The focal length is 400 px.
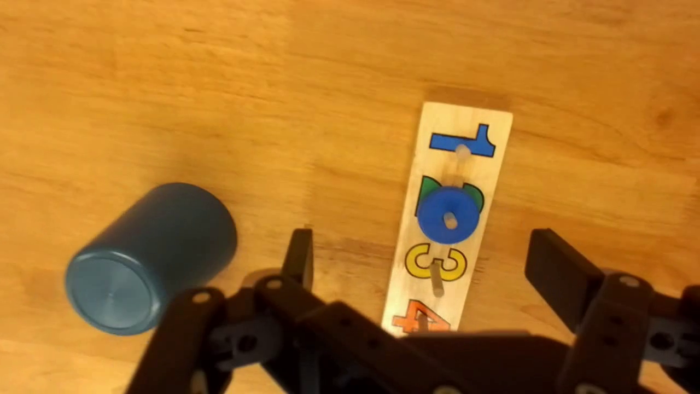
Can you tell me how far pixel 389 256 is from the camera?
0.944 feet

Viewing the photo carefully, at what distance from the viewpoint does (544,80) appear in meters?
0.240

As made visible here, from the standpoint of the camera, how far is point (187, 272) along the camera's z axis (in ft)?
0.782

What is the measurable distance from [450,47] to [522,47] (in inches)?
1.62

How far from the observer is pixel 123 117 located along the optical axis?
27.2 cm

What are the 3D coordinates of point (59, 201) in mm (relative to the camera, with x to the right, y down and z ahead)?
(-216, 2, 298)

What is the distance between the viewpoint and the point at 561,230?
0.883 ft

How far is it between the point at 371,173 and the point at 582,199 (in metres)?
0.138

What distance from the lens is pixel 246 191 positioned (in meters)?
0.281

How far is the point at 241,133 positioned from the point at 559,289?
209 mm

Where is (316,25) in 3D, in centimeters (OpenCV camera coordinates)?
(-2.1, -10.4, 24.2)

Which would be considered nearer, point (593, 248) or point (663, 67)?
point (663, 67)

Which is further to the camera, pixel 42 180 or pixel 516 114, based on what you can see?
pixel 42 180

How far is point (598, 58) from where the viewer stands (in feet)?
0.765

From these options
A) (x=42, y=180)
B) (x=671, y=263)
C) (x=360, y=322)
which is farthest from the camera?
(x=42, y=180)

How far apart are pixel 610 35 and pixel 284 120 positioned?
0.651 feet

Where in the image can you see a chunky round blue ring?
(435, 215)

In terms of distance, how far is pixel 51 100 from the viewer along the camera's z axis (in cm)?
27.3
